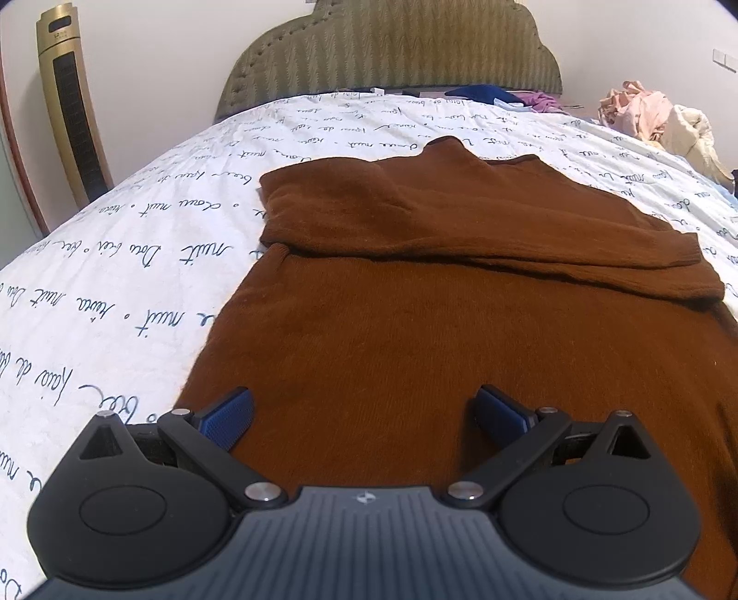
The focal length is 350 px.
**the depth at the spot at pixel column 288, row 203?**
Looks like 10.1 in.

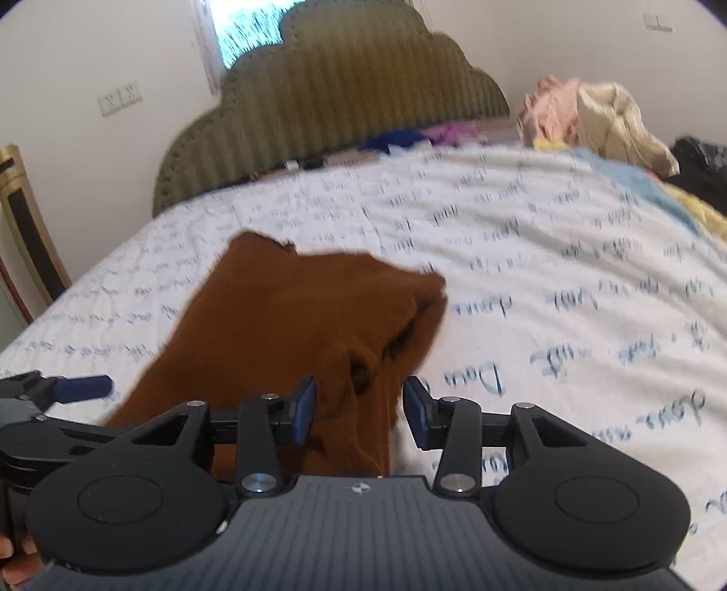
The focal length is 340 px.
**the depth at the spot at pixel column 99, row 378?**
Looks like 8.0 in.

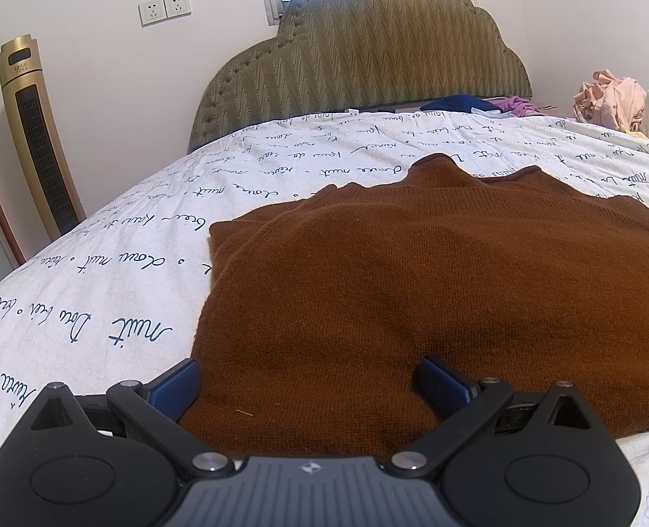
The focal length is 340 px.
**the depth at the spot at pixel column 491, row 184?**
Looks like 12.4 in.

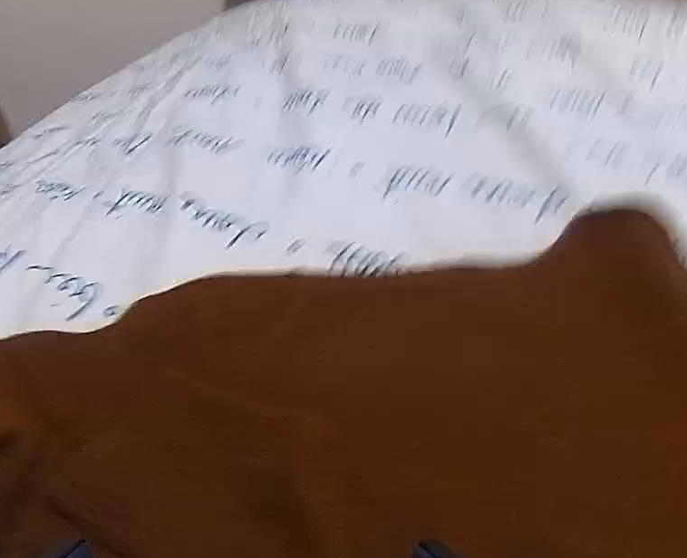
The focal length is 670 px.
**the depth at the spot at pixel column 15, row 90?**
Looks like 41.7 in.

